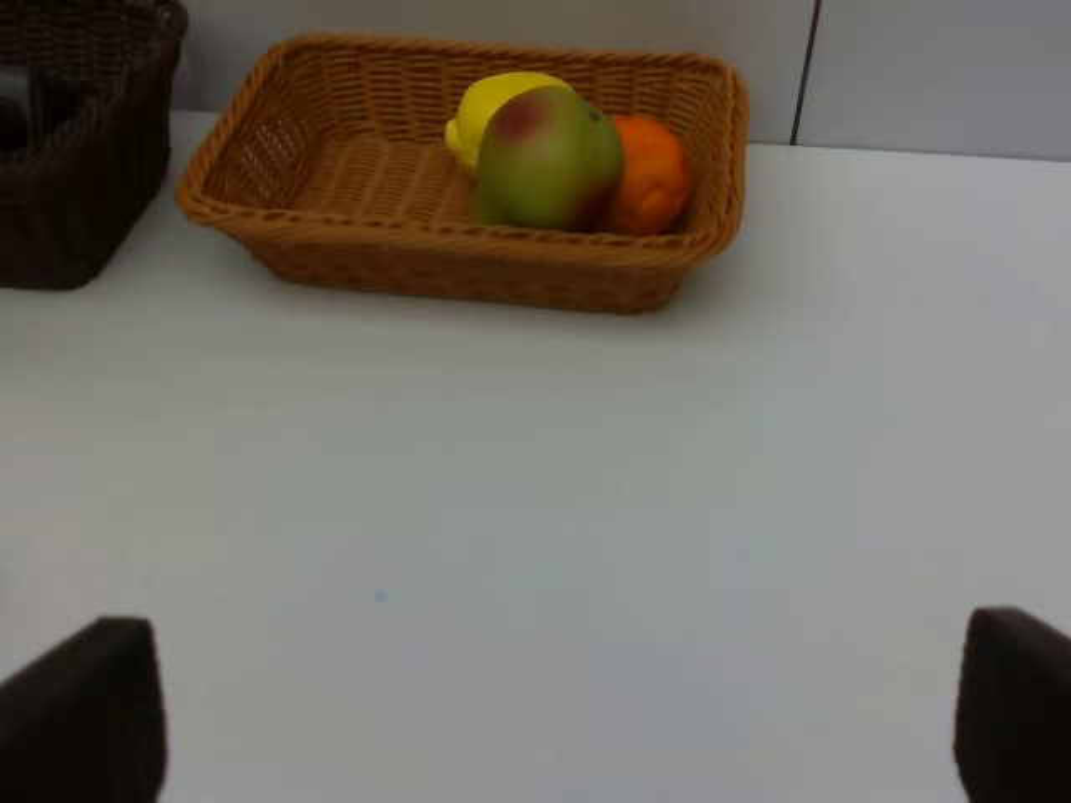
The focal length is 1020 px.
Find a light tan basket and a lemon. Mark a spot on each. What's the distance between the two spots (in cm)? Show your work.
Light tan basket: pixel (450, 276), depth ≈ 56.2 cm
Lemon: pixel (486, 102), depth ≈ 60.0 cm
Difference in the image plane ≈ 10.8 cm
Depth difference = 60.0 - 56.2 = 3.8 cm
Distance = √(difference in the image plane² + depth difference²) = √(10.8² + 3.8²) = 11.4 cm
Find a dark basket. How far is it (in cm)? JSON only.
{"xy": [74, 183], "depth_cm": 55.4}
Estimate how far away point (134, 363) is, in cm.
55.2
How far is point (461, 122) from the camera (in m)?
0.610
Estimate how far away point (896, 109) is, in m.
0.654
